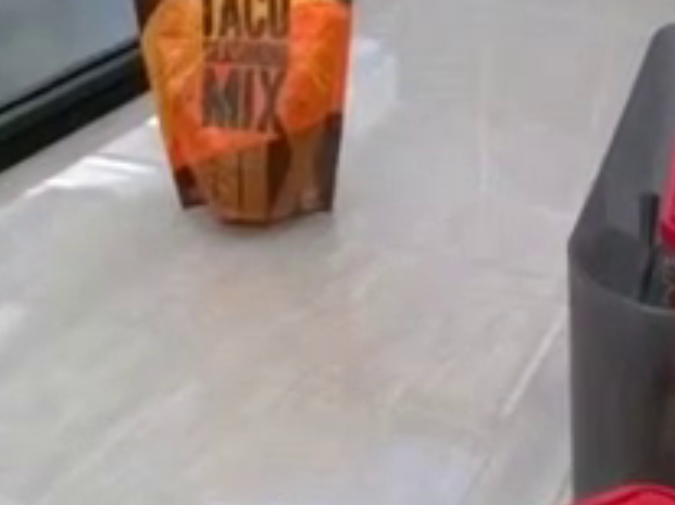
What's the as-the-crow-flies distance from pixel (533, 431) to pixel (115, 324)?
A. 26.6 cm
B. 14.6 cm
B.
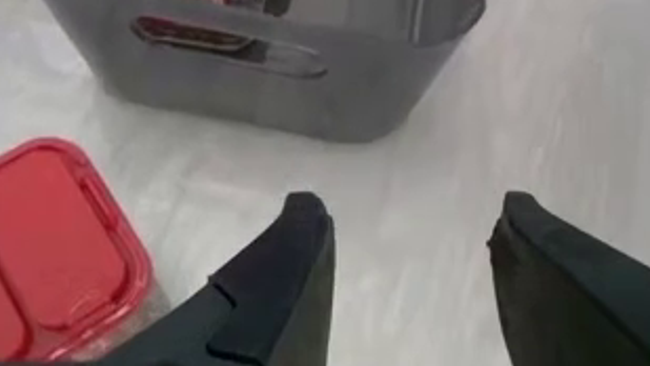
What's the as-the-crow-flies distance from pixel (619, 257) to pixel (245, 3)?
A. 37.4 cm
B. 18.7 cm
B.
